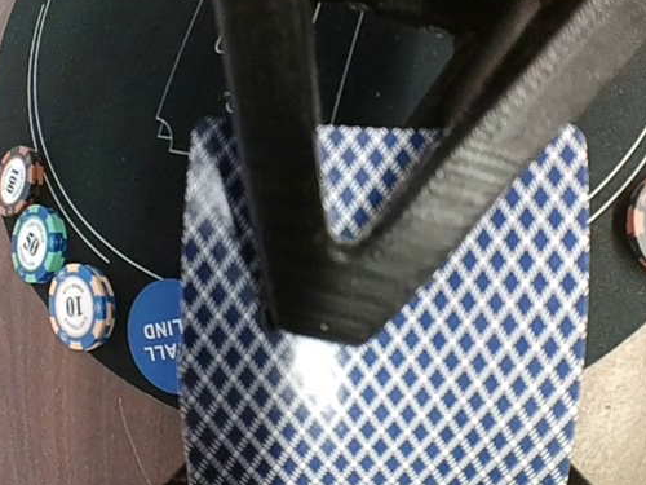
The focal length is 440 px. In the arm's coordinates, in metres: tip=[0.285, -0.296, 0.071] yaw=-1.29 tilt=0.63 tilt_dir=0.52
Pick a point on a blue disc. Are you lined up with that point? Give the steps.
Blue disc: pixel (153, 327)
Where the gripper would land if lowered vertically: (377, 438)
Error right in the picture ~ -0.105 m
Error up in the picture ~ 0.018 m
Picture right, in the arm's axes = (cos(yaw), sin(yaw)) = (cos(-1.29), sin(-1.29)) = (0.277, -0.961)
Picture up, in the arm's axes = (-sin(yaw), cos(yaw)) = (0.961, 0.277)
Move = error right * picture right + error up * picture up = -0.105 * (0.277, -0.961) + 0.018 * (0.961, 0.277) = (-0.012, 0.106) m
Target = tip + move = (0.285, -0.296) + (-0.012, 0.106) = (0.273, -0.190) m
Distance to move = sqrt((-0.012)**2 + 0.106**2) = 0.107 m
Lined up (within 0.02 m)? 0.107 >= 0.02, so no
